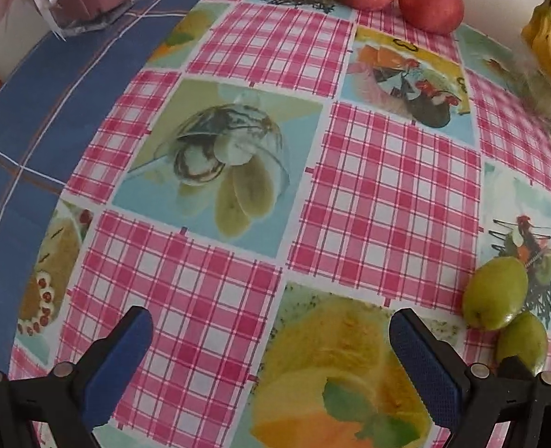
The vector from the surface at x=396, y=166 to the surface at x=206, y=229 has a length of 12.7cm.
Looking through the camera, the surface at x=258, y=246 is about 15.9cm away.
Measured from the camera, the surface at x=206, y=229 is 16.2cm away.
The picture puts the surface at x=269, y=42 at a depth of 21.1cm.
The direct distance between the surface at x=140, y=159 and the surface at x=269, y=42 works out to 14.6cm.
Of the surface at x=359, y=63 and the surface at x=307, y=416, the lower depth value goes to the surface at x=307, y=416.
